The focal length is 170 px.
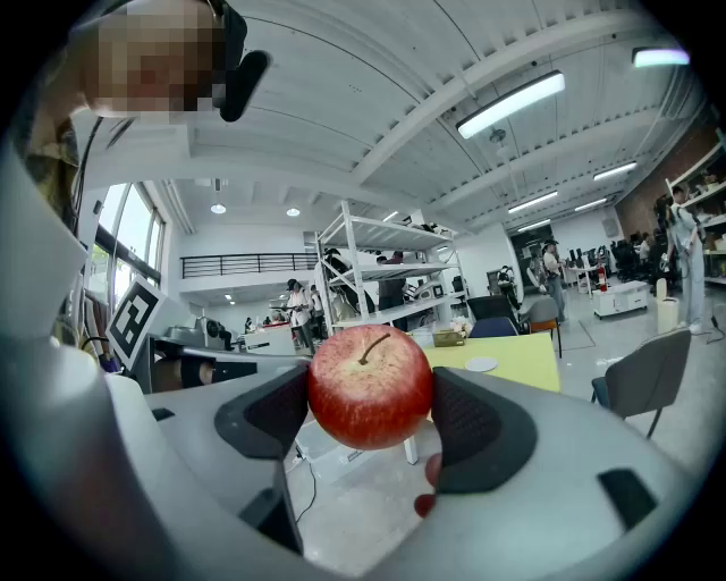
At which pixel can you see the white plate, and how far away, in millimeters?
(481, 365), 668 millimeters

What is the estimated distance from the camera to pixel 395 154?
191.7cm

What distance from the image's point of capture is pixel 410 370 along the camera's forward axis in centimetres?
7.9

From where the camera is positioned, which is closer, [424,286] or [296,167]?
[296,167]

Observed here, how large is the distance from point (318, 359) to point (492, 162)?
139.78 inches

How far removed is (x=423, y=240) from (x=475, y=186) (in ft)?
5.452

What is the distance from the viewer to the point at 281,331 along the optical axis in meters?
2.084

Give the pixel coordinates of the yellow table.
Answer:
(525, 358)

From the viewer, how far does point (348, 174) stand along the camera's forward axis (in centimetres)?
210.2

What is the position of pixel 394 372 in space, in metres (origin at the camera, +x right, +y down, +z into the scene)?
(0.013, 0.042, 0.077)

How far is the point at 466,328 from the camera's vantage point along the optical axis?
0.991 meters

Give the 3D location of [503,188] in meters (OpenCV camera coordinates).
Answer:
(2.972, -2.120, 2.859)

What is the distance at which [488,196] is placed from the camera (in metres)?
3.222

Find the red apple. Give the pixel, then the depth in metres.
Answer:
(370,387), 0.072 metres

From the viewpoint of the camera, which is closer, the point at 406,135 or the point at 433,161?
the point at 406,135

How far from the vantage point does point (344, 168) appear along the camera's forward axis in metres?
2.028

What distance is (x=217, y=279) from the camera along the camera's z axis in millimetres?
5292

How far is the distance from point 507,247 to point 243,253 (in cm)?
940.2

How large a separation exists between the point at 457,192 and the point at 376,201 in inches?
66.93

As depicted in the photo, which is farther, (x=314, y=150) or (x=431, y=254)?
(x=431, y=254)
